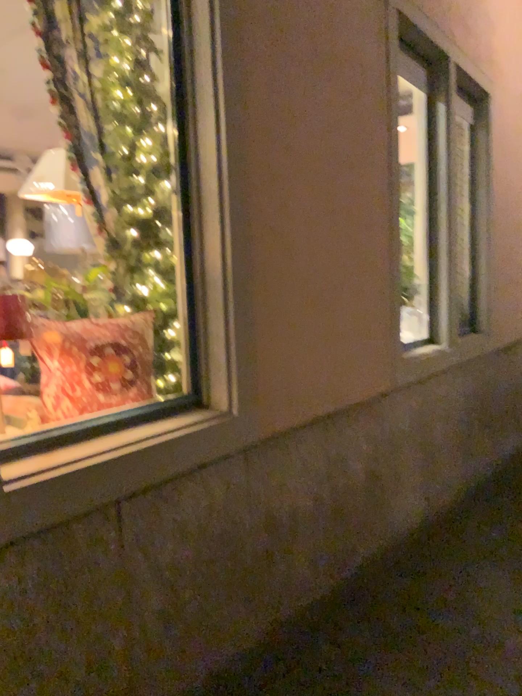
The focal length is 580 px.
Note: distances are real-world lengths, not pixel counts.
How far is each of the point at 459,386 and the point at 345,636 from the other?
92.9 inches

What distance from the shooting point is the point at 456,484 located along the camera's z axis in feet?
14.0

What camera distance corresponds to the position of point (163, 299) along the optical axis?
7.40 ft

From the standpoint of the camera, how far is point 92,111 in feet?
7.35

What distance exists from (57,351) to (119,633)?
0.90m

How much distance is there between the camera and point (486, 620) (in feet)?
8.63

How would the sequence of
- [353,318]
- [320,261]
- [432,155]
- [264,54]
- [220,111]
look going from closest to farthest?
[220,111] → [264,54] → [320,261] → [353,318] → [432,155]

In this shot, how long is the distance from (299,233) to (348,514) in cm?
138

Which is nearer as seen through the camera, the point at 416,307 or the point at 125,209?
the point at 125,209

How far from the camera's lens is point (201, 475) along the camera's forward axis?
202cm

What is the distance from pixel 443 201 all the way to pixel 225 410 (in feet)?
9.57

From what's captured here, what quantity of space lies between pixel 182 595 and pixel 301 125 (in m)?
1.94

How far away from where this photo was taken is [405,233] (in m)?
4.10

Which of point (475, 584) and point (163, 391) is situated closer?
point (163, 391)

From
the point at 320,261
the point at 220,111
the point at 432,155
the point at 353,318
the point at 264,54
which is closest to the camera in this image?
the point at 220,111

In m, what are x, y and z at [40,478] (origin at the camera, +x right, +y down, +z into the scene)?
(-0.58, 0.36, 1.53)

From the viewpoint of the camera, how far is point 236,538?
2145 millimetres

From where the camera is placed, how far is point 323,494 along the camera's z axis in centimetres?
268

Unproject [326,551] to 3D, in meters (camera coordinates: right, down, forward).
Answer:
(0.31, 0.98, 2.68)

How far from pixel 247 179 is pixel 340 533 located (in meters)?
1.70

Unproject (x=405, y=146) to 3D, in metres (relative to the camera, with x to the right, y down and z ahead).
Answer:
(1.00, -1.34, 4.02)

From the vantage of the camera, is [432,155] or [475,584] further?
[432,155]

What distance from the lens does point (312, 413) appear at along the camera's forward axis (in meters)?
2.65
